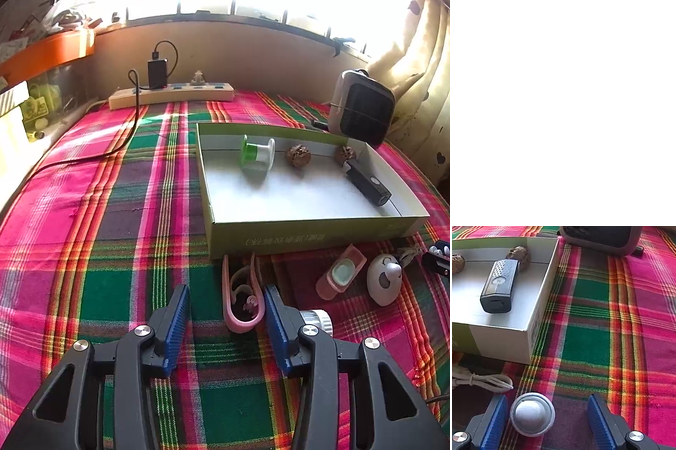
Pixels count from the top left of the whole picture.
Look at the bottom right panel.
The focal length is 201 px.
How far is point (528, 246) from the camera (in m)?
0.214
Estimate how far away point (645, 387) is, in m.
0.133
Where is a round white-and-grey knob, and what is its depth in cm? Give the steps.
Pixel: (532, 415)
Endpoints: (509, 414), (555, 414)
Apparent size = 555 - 509 = 46 px
Real size ≈ 2.5 cm
Depth = focal length · real size / apparent size = 201 · 2.5 / 46 = 10.9 cm
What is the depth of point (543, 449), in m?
0.109
